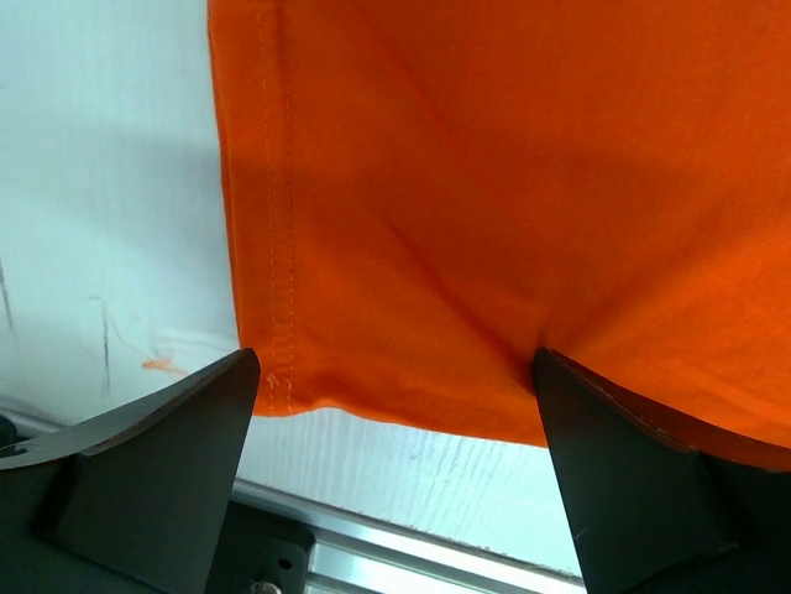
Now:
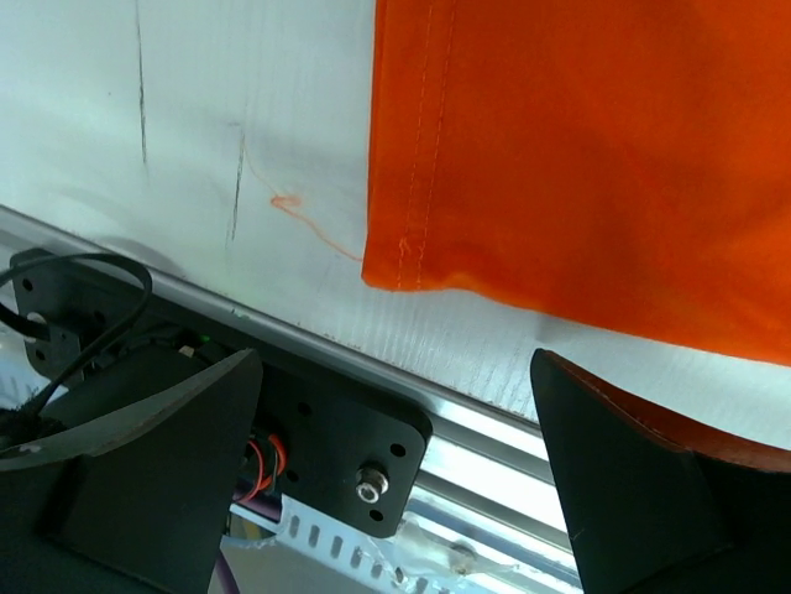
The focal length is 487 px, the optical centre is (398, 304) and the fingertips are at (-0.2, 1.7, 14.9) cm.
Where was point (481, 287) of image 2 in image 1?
[348, 407]
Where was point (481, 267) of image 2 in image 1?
[345, 390]
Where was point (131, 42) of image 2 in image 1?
out of view
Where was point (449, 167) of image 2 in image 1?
[305, 309]
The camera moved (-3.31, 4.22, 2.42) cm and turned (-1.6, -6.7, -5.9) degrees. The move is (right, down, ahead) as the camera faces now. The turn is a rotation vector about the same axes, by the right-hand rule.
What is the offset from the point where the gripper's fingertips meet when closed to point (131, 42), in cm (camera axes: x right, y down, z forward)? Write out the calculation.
Same point in image 1: out of view, so can't triangulate
Depth ≈ 15.9 cm
Right of the camera ≈ -8.8 cm
Down from the camera ≈ -8.7 cm
From the fingertips = (right, down, depth) - fingertips = (-8.8, -8.7, 15.9) - (-0.2, 1.7, 14.9) = (-8.6, -10.4, 1.0) cm
Between the fingers? no
